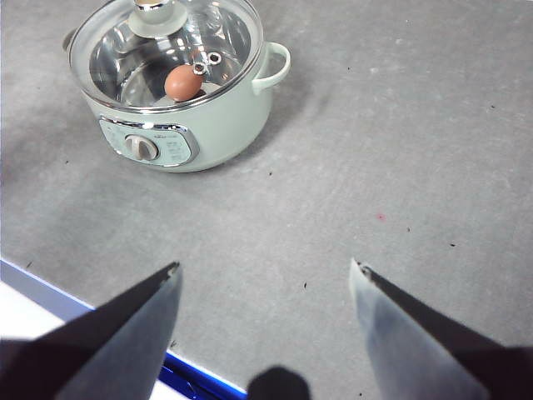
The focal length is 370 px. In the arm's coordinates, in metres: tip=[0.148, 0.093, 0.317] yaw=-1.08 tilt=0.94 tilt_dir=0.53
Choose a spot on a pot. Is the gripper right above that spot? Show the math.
Pot: at (221, 129)
Where the gripper would land: (281, 380)
Gap right in the image ≈ -0.071 m
Gap up in the image ≈ 0.261 m
Image right, in the arm's axes = (cos(yaw), sin(yaw)) = (cos(-1.08), sin(-1.08)) = (0.471, -0.882)
Image up, in the arm's axes = (-sin(yaw), cos(yaw)) = (0.882, 0.471)
Move = gap right × image right + gap up × image up = -0.071 × (0.471, -0.882) + 0.261 × (0.882, 0.471) = (0.197, 0.186) m
Goal = tip + move = (0.148, 0.093) + (0.197, 0.186) = (0.345, 0.279) m
Length of the move = √(0.197² + 0.186²) = 0.271 m
Lined up (within 0.02 m)? 0.271 ≥ 0.02, so no
